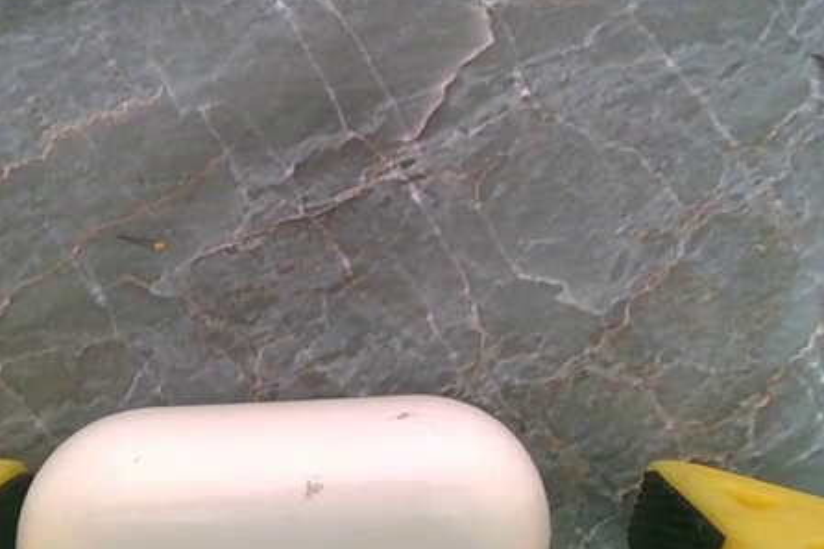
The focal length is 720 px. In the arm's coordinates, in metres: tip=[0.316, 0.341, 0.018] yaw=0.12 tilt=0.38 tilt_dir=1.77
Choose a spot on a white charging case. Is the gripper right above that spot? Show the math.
White charging case: at (353, 535)
Going straight down, the gripper lands at: (333, 495)
Offset right in the picture: about 0.003 m
Offset up in the picture: about 0.005 m, after correcting for the viewing angle (in raw pixels, the point is below the landing spot)
Picture right, in the arm's axes = (cos(yaw), sin(yaw)) = (cos(0.12), sin(0.12)) = (0.993, 0.120)
Picture up, in the arm's axes = (-sin(yaw), cos(yaw)) = (-0.120, 0.993)
Move = offset right * picture right + offset up * picture up = 0.003 * (0.993, 0.120) + 0.005 * (-0.120, 0.993) = (0.002, 0.005) m
Goal = tip + move = (0.316, 0.341) + (0.002, 0.005) = (0.318, 0.346) m
Length of the move = sqrt(0.002^2 + 0.005^2) = 0.005 m
Lined up (within 0.02 m)? 0.005 < 0.02, so yes
